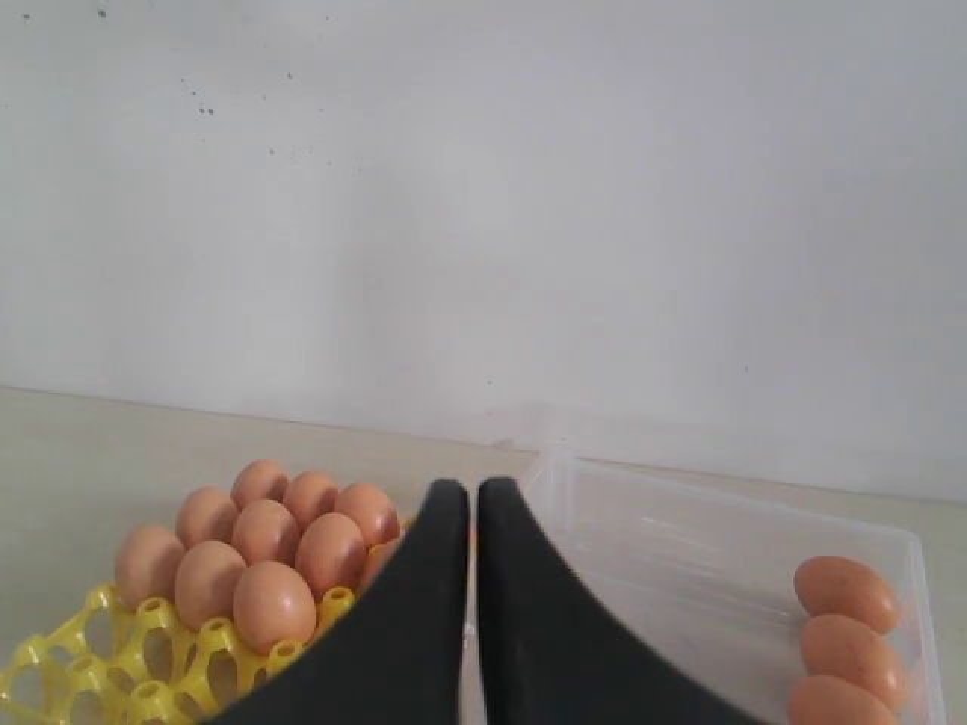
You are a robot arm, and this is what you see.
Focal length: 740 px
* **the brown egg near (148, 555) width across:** 3.8 cm
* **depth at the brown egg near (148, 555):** 46.3 cm
